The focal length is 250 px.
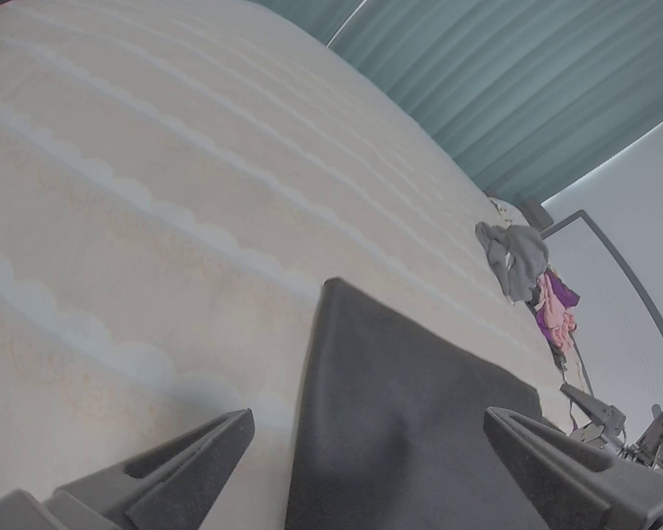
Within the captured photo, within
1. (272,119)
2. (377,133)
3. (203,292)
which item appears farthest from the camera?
(377,133)

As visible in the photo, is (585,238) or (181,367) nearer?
(181,367)

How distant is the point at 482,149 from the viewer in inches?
52.99

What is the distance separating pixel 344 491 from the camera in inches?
3.27

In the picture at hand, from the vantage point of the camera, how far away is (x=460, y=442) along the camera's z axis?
13.0 cm

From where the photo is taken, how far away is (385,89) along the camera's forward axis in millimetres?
1265

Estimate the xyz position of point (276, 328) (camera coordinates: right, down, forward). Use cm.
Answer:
(-2.9, 3.3, 13.0)

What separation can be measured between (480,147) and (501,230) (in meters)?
1.133

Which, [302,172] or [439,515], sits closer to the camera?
[439,515]

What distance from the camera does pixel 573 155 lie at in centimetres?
113.8

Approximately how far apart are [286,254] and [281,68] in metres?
0.389

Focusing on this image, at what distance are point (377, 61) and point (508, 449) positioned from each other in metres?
1.629

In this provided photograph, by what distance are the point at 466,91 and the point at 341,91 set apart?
3.726ft

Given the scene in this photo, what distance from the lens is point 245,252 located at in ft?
0.480

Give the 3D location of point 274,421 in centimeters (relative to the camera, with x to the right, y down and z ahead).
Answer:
(-2.8, 7.0, 10.1)

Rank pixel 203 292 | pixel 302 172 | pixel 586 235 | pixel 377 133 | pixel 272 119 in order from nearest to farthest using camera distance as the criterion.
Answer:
1. pixel 203 292
2. pixel 302 172
3. pixel 272 119
4. pixel 377 133
5. pixel 586 235

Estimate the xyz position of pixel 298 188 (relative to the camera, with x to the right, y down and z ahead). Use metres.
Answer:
(-0.028, -0.064, 0.209)

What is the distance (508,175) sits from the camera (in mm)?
1402

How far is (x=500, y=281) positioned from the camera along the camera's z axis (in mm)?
439

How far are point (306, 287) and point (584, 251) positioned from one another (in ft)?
5.199

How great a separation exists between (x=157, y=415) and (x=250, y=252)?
97 millimetres

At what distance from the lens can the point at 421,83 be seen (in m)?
1.191
